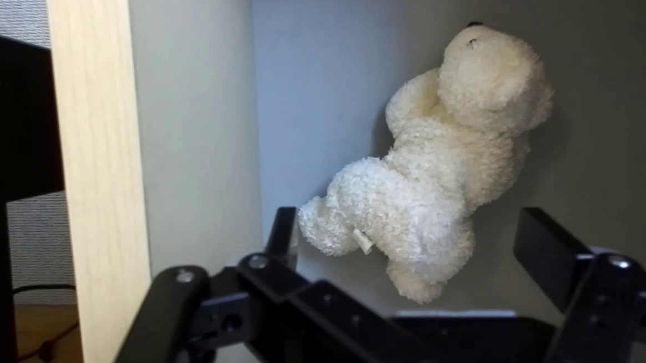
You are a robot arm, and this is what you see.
<question>Compute the depth of the drawer at pixel column 99, row 170 in camera coordinates. Answer in millimetres. A rough figure will do. Answer in JSON.</question>
<answer>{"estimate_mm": 142}</answer>
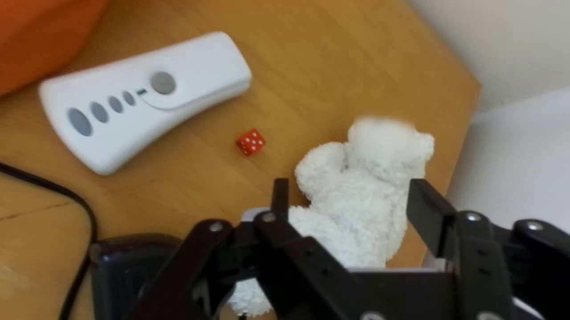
<question>Compute the depth of the red die at pixel column 250, row 142 in camera coordinates. Answer in millimetres. A rough figure will do. Answer in JSON.</question>
<answer>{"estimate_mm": 252}</answer>
